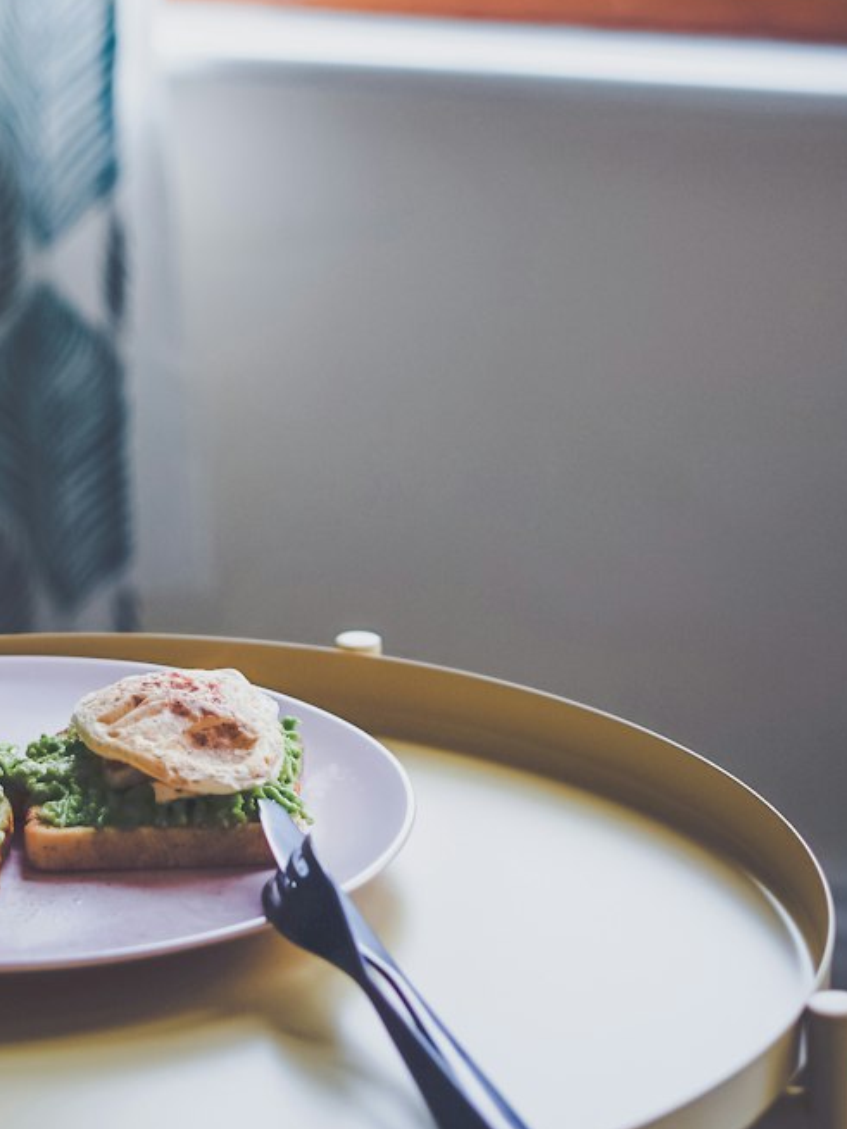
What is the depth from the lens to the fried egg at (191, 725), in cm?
112.8
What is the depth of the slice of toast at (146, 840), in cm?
110.8
